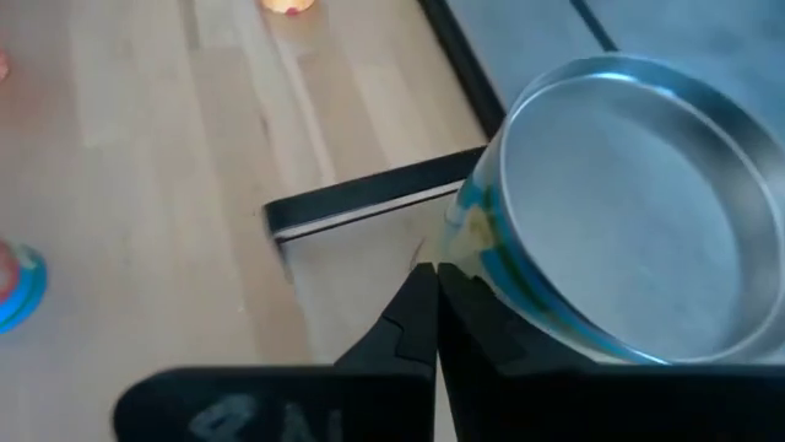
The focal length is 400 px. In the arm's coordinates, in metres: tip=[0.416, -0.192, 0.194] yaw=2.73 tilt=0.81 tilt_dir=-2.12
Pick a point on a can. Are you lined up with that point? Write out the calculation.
Can: pixel (22, 268)
Spot straight below the gripper: (367, 359)
Offset right in the image ≈ -0.233 m
Offset up in the image ≈ 0.051 m
Image right, in the arm's axes = (cos(yaw), sin(yaw)) = (cos(2.73), sin(2.73)) = (-0.916, 0.400)
Image up, in the arm's axes = (-sin(yaw), cos(yaw)) = (-0.400, -0.916)
Move = offset right * image right + offset up * image up = -0.233 * (-0.916, 0.400) + 0.051 * (-0.400, -0.916) = (0.193, -0.140) m
Goal = tip + move = (0.416, -0.192) + (0.193, -0.140) = (0.609, -0.332) m
Length of the move = sqrt(0.193^2 + (-0.140)^2) = 0.238 m
Lined up (within 0.02 m)? 0.238 >= 0.02, so no
